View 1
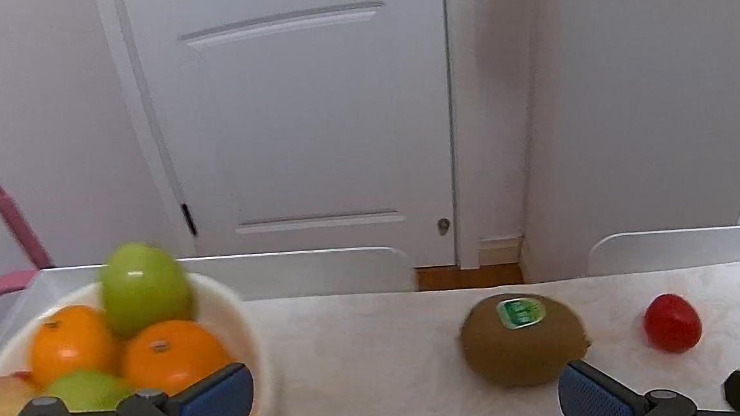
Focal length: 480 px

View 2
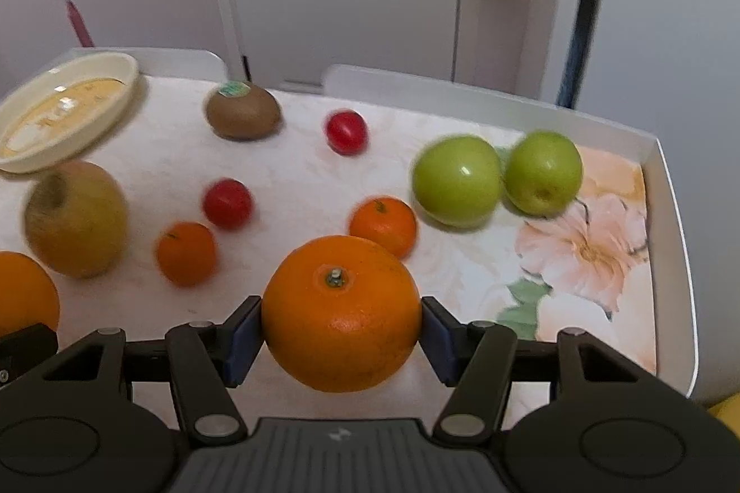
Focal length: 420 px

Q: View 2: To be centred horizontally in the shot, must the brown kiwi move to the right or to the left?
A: right
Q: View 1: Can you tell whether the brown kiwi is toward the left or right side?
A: right
